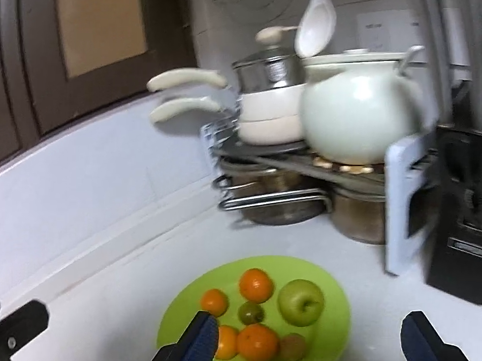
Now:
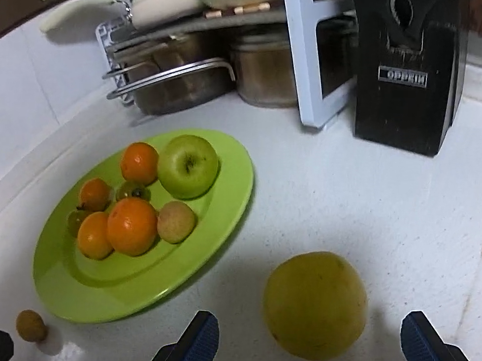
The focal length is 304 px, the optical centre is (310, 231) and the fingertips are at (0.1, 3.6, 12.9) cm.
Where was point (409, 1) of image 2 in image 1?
[481, 197]
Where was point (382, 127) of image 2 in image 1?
[447, 280]
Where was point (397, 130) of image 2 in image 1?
[457, 284]
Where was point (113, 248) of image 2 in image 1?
[237, 354]
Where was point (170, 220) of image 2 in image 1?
[291, 348]
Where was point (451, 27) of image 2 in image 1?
out of view
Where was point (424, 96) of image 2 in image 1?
[481, 261]
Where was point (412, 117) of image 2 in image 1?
[470, 276]
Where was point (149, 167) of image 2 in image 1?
[266, 293]
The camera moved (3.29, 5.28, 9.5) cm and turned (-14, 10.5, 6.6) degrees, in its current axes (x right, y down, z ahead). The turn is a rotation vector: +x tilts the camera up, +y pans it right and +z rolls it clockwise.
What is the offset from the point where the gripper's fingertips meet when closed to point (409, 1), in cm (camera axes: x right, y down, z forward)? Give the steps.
Same point in image 1: (481, 197)
Lens distortion: too large to triangulate
Estimated depth ≈ 16.1 cm
Right of the camera ≈ 7.0 cm
Down from the camera ≈ -16.3 cm
From the fingertips = (right, down, depth) - fingertips = (7.0, -16.3, 16.1) - (0.1, 3.6, 12.9) = (6.9, -19.9, 3.2) cm
If I closed now, would that point be between the fingertips? no
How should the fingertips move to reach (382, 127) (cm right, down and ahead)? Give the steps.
Same point in image 1: (447, 280)
Lens distortion: too large to triangulate
Estimated depth ≈ 25.6 cm
Right of the camera ≈ 6.5 cm
Down from the camera ≈ -9.4 cm
From the fingertips = (right, down, depth) - fingertips = (6.5, -9.4, 25.6) - (0.1, 3.6, 12.9) = (6.4, -13.0, 12.7) cm
If I closed now, would that point be between the fingertips? no
